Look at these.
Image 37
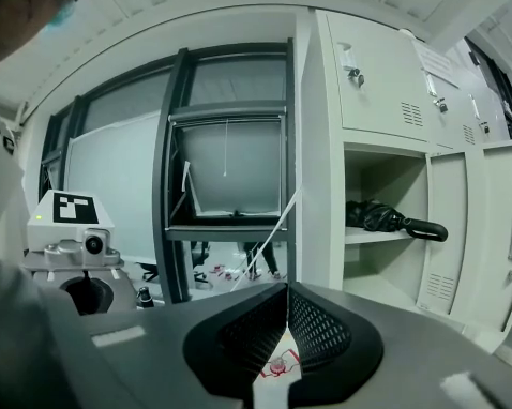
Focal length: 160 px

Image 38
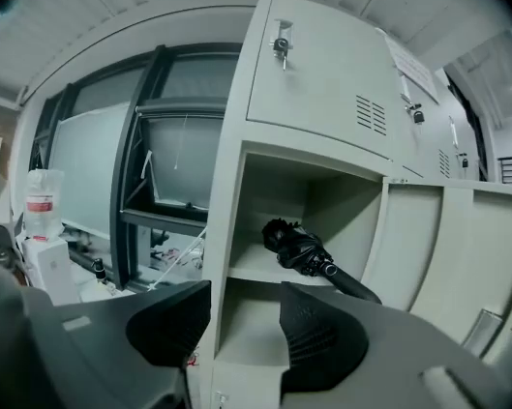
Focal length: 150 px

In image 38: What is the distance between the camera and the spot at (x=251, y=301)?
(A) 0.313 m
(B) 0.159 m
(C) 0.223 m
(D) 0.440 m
(D)
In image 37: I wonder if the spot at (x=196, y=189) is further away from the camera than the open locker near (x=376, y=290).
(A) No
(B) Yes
(B)
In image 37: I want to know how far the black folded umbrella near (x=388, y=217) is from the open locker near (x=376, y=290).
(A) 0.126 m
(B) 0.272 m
(B)
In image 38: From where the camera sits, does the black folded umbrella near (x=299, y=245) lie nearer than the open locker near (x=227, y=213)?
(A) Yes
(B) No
(B)
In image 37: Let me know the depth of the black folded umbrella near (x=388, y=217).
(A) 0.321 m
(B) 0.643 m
(A)
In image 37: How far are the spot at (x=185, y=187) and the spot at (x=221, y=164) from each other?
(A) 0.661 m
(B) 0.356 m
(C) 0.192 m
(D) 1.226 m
(B)
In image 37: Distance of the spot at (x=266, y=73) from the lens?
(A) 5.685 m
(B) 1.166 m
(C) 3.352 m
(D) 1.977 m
(B)
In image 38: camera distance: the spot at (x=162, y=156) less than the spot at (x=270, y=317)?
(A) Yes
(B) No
(B)
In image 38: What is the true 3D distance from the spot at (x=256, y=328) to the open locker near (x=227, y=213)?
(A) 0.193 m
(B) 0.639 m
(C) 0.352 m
(C)
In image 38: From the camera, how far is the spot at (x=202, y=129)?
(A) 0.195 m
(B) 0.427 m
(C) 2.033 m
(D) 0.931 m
(D)
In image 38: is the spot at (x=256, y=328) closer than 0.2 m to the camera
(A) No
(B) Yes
(A)
